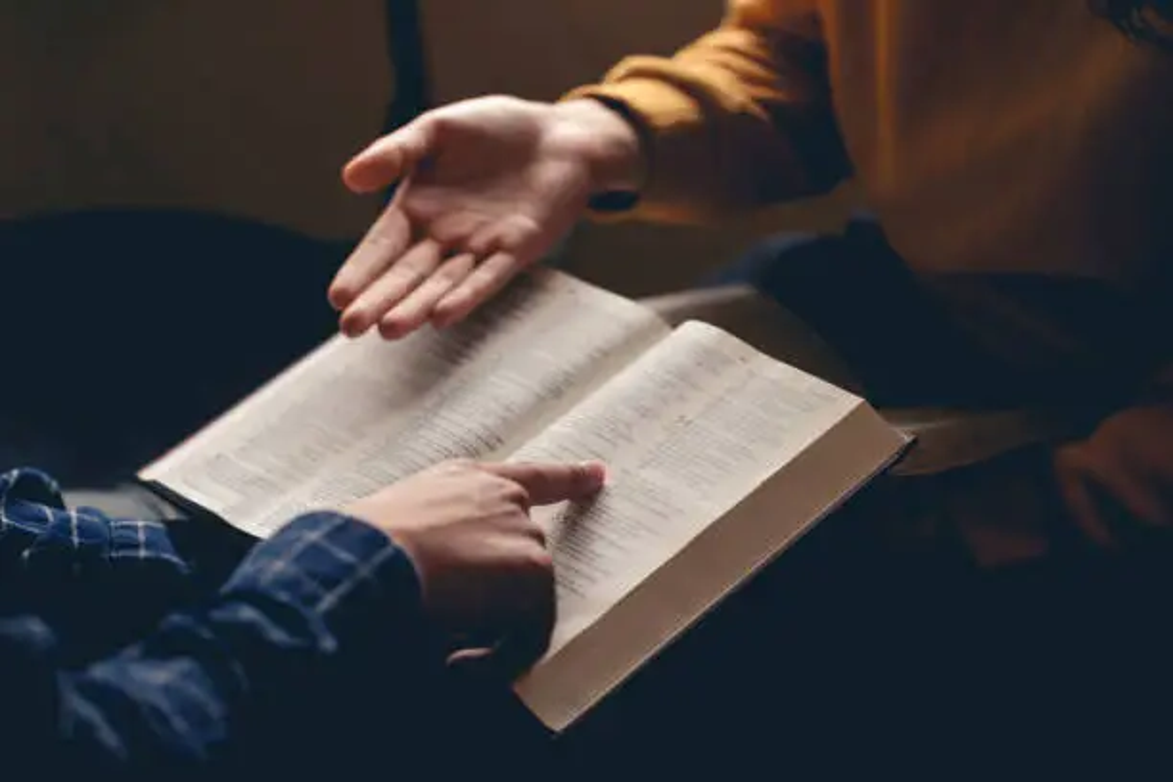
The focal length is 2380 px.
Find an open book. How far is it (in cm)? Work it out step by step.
Location: (560, 403)
Endpoints: (152, 466), (876, 472)
Size in pixels = √((876 − 152)² + (472 − 466)²) = 724 px
True size ≈ 29.0 cm
Depth = focal length × true size ÷ size in pixels = 2380 × 29.0 ÷ 724 = 95.3 cm
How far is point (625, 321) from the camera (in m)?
1.008
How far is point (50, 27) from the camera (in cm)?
137.1
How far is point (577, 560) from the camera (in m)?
0.899
